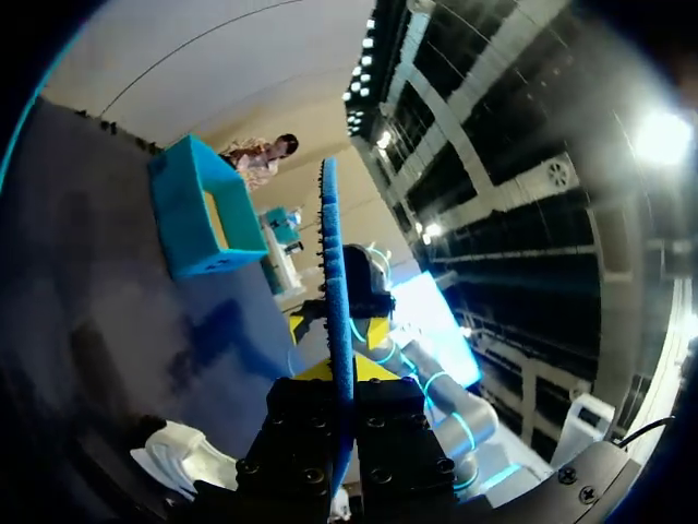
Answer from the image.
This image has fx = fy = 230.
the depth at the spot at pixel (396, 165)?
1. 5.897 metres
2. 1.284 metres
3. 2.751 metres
1
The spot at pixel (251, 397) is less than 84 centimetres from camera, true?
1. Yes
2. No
1
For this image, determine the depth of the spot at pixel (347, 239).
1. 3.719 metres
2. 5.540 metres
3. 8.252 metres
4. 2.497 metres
4
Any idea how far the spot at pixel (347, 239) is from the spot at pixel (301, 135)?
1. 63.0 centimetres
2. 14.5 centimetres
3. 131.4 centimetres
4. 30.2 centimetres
3
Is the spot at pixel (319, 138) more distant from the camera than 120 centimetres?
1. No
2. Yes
2
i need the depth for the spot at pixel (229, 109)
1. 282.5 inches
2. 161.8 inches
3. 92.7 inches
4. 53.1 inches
4
